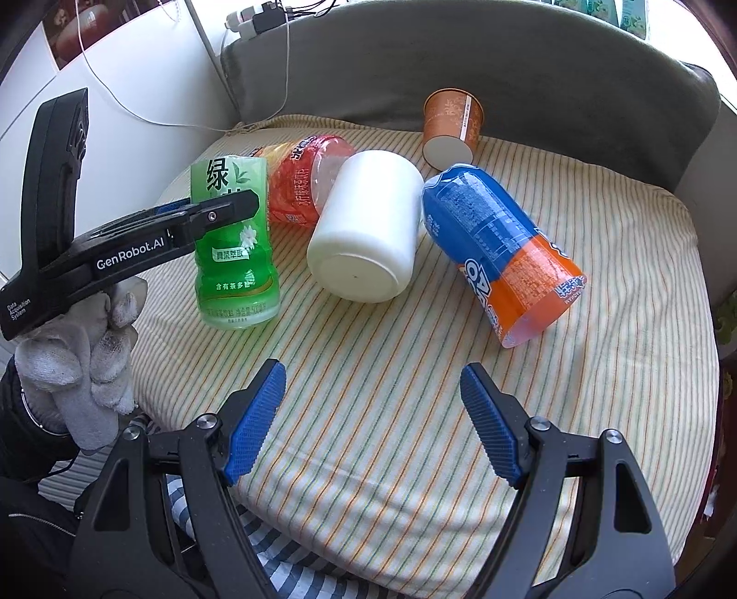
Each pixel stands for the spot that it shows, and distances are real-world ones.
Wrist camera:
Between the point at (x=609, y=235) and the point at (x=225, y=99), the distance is 738 mm.
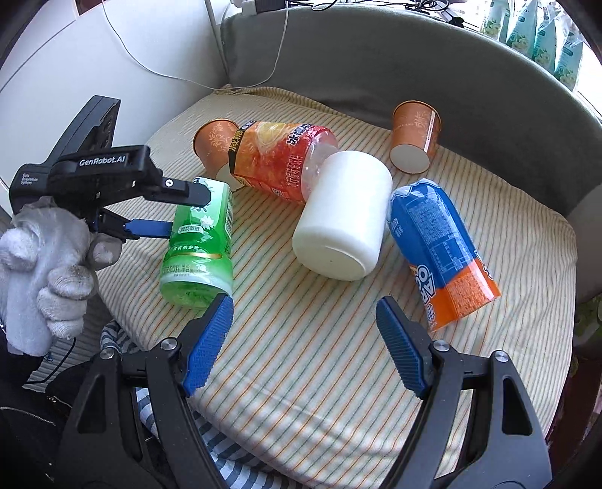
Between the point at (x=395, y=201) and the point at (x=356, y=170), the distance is 42 mm.
